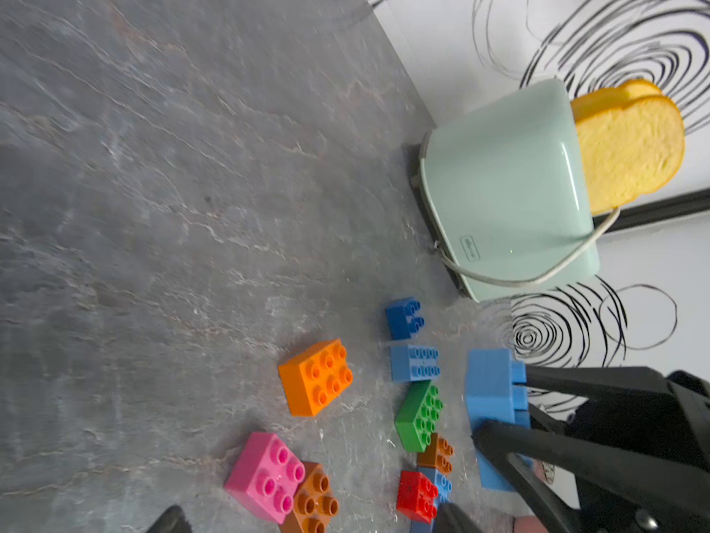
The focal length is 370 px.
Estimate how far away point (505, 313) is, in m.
0.774
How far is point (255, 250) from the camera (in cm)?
23.5
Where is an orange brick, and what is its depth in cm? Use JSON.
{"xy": [315, 375], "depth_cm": 23.0}
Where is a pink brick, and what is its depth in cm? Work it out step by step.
Pixel: (267, 474)
Endpoints: (237, 461), (295, 490)
Span in pixels = √((295 - 237)² + (490 - 461)²) = 65 px
Actual span ≈ 3.6 cm
Distance from the camera = focal length × actual span / span in pixels = 370 × 3.6 / 65 = 20.5 cm
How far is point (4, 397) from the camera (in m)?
0.129
